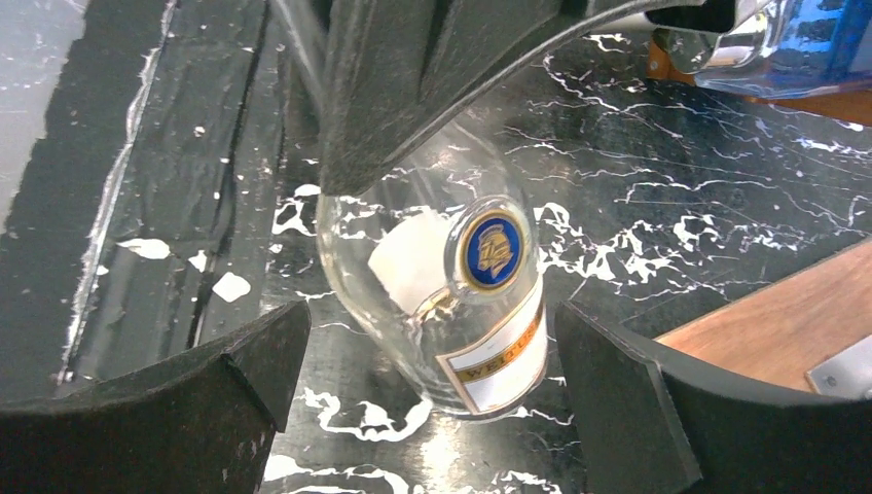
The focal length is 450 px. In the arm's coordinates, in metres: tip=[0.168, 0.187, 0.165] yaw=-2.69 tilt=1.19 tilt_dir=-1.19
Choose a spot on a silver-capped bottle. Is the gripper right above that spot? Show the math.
Silver-capped bottle: pixel (428, 249)
Going straight down, the gripper lands at: (427, 312)
Offset right in the picture ≈ -0.002 m
Offset up in the picture ≈ 0.018 m
Picture right, in the arm's axes = (cos(yaw), sin(yaw)) = (cos(-2.69), sin(-2.69)) = (-0.900, -0.436)
Picture up, in the arm's axes = (-sin(yaw), cos(yaw)) = (0.436, -0.900)
Move = offset right × picture right + offset up × picture up = -0.002 × (-0.900, -0.436) + 0.018 × (0.436, -0.900) = (0.010, -0.015) m
New position = tip + move = (0.168, 0.187) + (0.010, -0.015) = (0.178, 0.172) m
Length of the move = √(0.010² + (-0.015)²) = 0.018 m
Lined up (within 0.02 m)? 0.018 < 0.02, so yes
